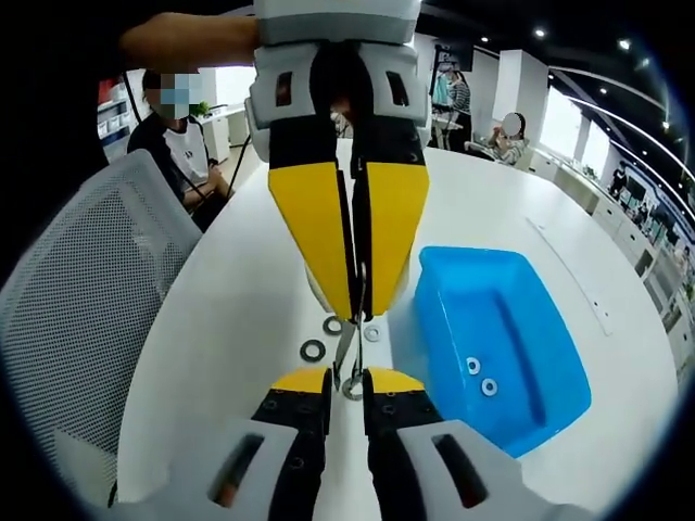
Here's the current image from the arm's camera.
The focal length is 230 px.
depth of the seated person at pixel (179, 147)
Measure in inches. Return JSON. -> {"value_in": 21}
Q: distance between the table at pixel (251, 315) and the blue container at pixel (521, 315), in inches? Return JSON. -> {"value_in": 10}
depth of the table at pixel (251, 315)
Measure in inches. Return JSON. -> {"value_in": 7}
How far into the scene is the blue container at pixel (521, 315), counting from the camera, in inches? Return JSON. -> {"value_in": 7}
